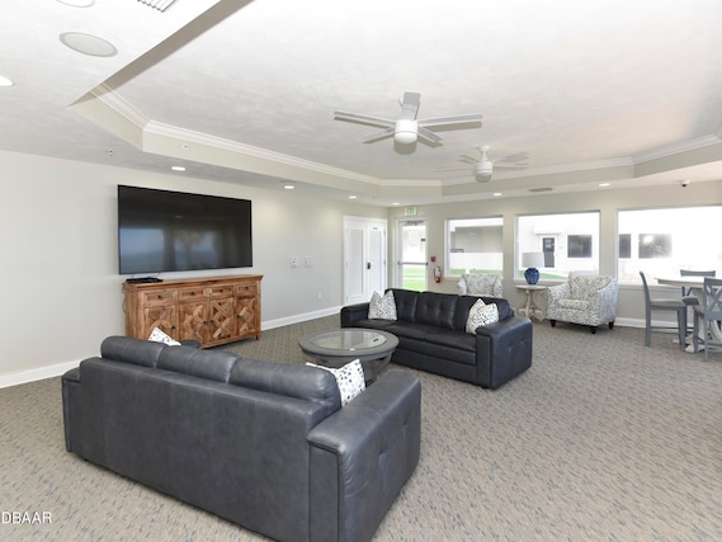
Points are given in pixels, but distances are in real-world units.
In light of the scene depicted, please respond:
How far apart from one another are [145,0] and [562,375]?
4774 millimetres

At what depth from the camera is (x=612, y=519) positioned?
209 cm

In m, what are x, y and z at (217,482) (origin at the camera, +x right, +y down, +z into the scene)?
(-0.72, 1.07, 1.96)

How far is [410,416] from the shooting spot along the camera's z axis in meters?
2.30

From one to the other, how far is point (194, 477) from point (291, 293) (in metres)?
5.34

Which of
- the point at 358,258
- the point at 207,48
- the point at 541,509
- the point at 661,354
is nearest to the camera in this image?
the point at 541,509

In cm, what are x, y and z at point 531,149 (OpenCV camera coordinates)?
(231, -165, 535)

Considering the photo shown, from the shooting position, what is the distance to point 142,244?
4.93 meters

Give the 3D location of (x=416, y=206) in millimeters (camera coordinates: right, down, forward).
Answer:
(1308, -1525, 9243)

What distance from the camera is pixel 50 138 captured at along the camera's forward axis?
12.0ft

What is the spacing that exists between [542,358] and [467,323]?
53.4 inches

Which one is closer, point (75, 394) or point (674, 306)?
point (75, 394)

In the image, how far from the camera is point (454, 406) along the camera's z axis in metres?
3.55

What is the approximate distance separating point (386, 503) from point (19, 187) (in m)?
4.78

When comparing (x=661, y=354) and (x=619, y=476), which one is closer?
(x=619, y=476)

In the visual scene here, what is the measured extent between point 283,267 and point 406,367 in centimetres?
339

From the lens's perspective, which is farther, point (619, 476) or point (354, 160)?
point (354, 160)

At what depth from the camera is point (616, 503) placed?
7.29 ft

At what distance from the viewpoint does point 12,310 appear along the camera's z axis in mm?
4135

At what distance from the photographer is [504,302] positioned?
181 inches

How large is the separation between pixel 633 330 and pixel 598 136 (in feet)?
11.9

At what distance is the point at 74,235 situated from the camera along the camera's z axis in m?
4.52

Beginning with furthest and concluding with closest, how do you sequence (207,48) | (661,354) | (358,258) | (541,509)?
(358,258) > (661,354) > (207,48) > (541,509)
